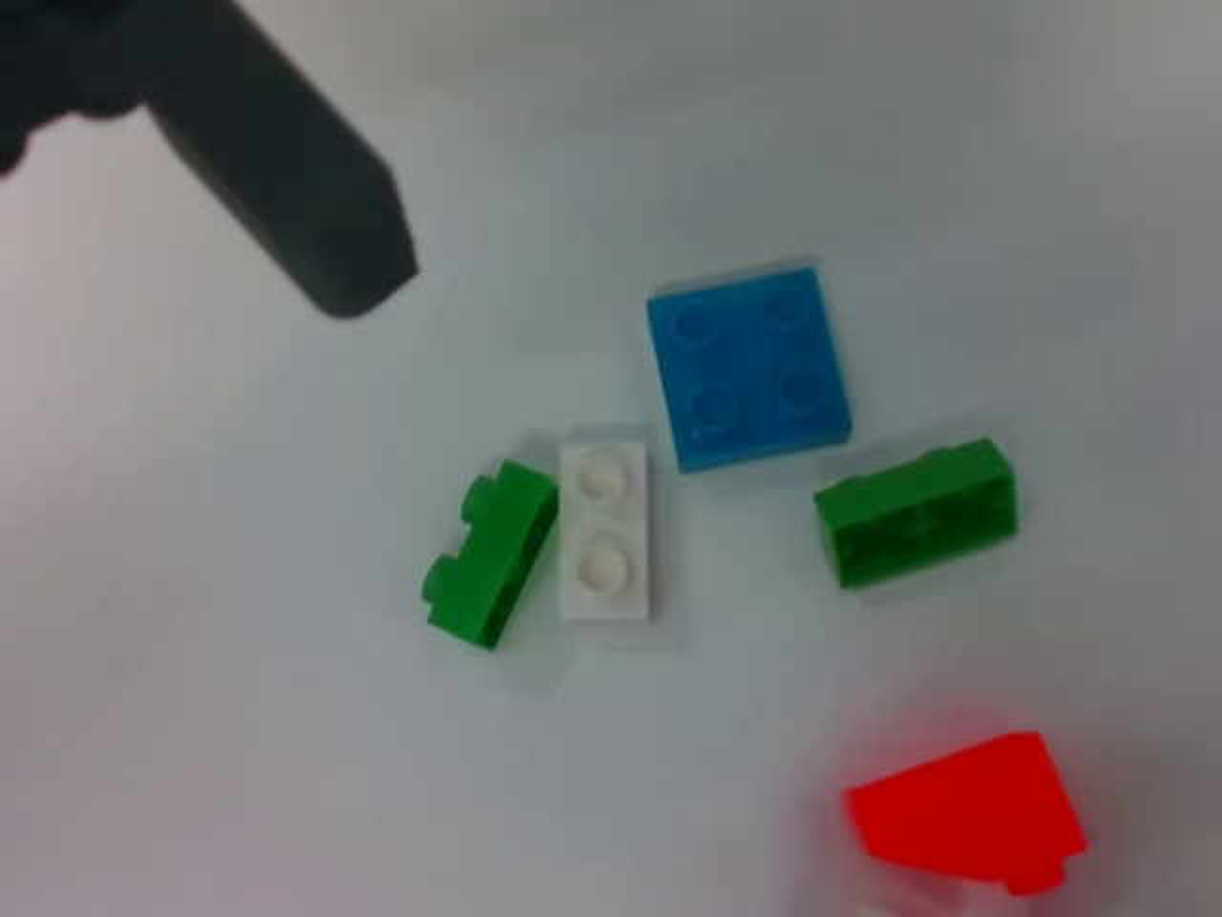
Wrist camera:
- Find the true width of the blue plate. Answer in millimetres. Number only.
= 31
- What is the distance between the camera and the red block (millimetres)? Number only.
= 181
- What's the distance from my viewpoint to the blue plate (millimetres)? Number only.
= 205
- From the red block near [967, 810], how far is the blue plate near [749, 365] (millimetres)? Number only.
= 81
